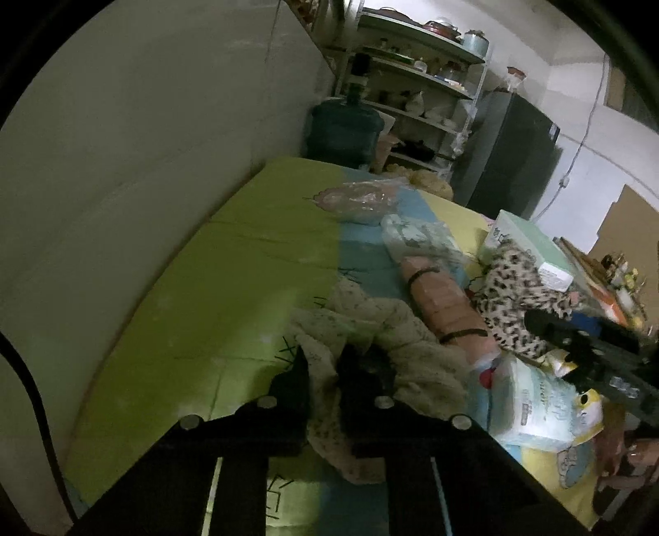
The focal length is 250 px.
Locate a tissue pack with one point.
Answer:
[536, 412]

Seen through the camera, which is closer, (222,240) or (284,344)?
(284,344)

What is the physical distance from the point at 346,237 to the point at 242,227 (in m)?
0.092

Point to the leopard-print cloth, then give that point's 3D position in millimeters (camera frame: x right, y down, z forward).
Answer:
(515, 289), at (132, 1, 142)

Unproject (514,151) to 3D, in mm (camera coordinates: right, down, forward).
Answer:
(1410, -1032, 1306)

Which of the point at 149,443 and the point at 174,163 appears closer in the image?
the point at 149,443

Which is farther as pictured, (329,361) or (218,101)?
(218,101)

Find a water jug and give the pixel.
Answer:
[342,128]

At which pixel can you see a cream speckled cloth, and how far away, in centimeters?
[371,322], 12.9 centimeters

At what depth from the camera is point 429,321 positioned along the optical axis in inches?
6.01

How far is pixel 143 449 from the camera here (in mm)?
74

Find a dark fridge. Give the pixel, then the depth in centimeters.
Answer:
(511,157), 134.9 centimeters

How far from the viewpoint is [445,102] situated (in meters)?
1.507

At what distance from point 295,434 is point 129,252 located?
137 millimetres

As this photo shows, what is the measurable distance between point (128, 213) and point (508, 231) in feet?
1.014

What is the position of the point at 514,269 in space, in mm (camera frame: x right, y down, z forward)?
(135, -13, 146)

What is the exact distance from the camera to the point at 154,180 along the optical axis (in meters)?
0.124

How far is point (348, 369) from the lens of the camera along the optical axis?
0.099 m

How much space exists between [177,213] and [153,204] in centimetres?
3.4

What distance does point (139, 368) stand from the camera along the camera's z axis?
0.101m

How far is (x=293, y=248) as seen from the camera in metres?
0.196

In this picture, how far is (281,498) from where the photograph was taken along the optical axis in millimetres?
78
